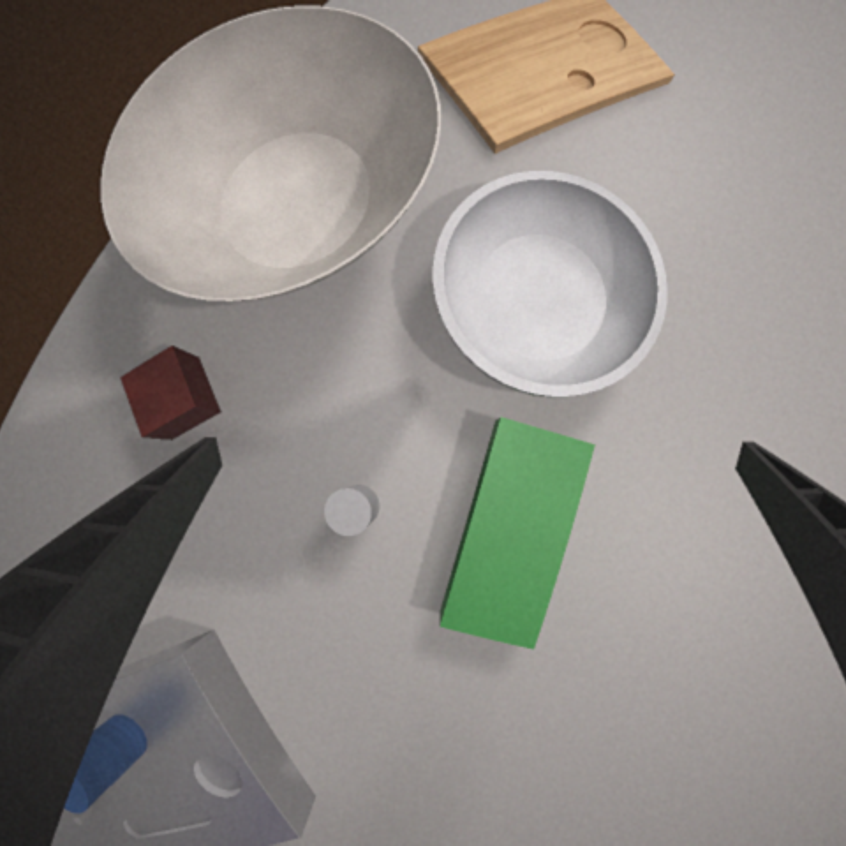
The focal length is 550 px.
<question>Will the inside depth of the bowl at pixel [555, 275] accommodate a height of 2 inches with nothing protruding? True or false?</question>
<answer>False</answer>
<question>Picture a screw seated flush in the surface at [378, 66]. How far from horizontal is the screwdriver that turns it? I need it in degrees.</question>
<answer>26</answer>
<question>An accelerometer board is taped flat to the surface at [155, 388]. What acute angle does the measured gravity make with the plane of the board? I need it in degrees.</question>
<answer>90</answer>
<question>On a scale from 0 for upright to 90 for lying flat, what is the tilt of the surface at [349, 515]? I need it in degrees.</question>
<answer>90</answer>
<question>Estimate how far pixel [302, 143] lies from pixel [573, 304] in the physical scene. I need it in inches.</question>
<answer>6</answer>
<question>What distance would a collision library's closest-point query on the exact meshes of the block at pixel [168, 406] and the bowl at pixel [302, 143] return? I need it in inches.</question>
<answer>1</answer>
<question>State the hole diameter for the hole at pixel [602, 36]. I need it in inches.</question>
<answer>1</answer>
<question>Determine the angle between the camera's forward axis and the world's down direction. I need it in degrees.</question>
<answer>4</answer>
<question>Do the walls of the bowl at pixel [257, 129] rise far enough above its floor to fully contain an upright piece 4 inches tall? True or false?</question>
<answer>False</answer>
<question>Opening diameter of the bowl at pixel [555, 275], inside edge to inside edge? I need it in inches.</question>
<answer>3</answer>
